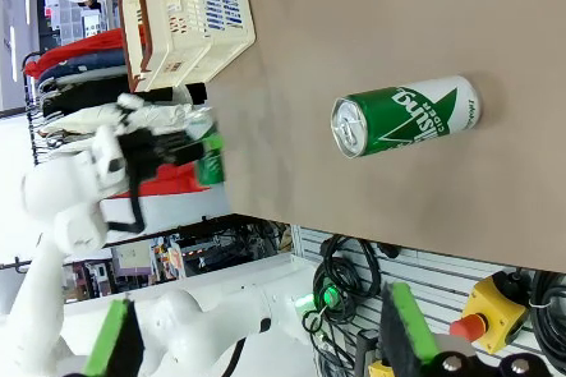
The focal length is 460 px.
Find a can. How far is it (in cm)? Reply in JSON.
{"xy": [403, 119], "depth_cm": 35.5}
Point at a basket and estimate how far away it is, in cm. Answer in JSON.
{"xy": [184, 8], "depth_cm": 79.9}
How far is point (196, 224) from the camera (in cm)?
289.4
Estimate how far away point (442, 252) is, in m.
0.481
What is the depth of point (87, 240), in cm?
72.1
